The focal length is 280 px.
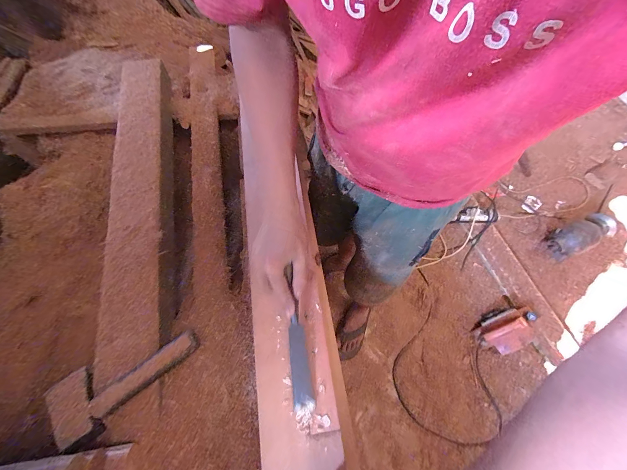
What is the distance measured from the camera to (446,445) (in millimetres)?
1063

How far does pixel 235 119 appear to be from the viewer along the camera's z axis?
34.51 inches

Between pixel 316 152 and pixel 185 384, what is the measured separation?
51.3 centimetres

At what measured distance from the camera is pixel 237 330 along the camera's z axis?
58.8 cm

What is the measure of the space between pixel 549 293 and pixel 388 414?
963mm

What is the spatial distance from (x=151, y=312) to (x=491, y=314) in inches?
51.05

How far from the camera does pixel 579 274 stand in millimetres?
1427

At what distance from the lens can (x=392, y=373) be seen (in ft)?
3.87

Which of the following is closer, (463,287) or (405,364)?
(405,364)

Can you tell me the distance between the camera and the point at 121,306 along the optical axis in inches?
21.05

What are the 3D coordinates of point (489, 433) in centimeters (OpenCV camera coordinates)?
(65.8, 74.1, 104.2)

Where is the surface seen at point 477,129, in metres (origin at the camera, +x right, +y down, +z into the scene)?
(0.116, -0.075, 0.198)

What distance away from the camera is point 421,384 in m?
1.14

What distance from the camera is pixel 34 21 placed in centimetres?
106.0

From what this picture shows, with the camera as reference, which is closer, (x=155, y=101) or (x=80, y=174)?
(x=155, y=101)

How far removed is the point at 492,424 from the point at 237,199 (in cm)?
123.5

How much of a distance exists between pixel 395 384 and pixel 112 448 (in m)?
1.02

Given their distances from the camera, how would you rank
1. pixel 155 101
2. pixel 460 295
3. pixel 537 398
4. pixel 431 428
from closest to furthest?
pixel 537 398 < pixel 155 101 < pixel 431 428 < pixel 460 295

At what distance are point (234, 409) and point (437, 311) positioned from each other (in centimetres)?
101.4

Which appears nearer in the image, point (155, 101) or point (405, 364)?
point (155, 101)

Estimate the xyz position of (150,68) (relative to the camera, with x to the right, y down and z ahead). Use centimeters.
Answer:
(-48.6, -49.7, 83.3)

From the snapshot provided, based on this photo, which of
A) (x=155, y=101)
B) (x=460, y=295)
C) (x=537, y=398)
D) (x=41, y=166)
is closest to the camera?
(x=537, y=398)

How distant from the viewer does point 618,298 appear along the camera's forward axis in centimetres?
132.7
